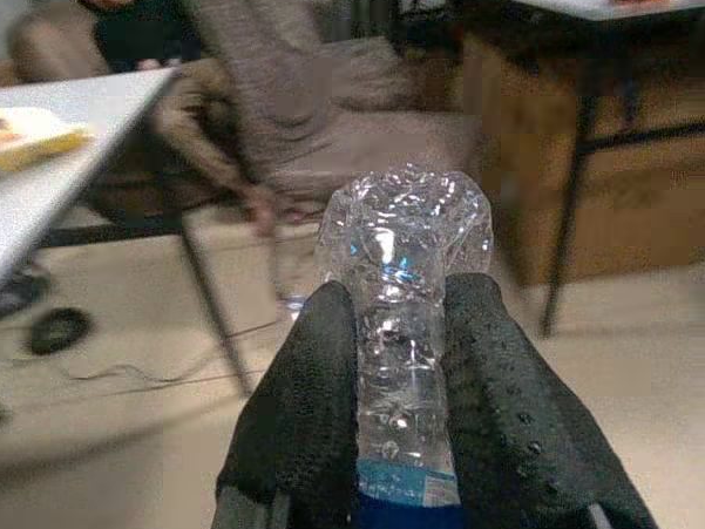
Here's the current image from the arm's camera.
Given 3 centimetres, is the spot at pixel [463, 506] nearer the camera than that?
No
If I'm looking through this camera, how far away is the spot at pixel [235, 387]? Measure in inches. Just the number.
42.7
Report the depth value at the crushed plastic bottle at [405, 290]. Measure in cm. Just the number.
9.6
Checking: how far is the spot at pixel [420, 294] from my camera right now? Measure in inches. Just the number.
3.8
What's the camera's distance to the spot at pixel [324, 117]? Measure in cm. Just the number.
118.2
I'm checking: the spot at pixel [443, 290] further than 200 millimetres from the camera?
No
